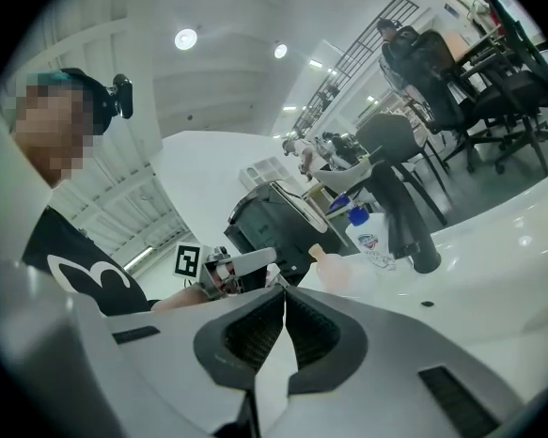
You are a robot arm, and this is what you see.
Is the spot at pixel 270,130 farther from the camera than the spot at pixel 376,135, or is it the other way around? The spot at pixel 270,130
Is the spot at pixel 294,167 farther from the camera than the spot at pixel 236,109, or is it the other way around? The spot at pixel 236,109
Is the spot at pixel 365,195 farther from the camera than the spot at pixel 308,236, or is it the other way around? The spot at pixel 308,236
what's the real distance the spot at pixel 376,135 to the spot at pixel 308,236 Approximately 1.03 metres
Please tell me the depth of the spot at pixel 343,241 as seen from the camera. Approximately 1.33 metres
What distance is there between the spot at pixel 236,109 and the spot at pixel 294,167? Approximately 4.54 metres
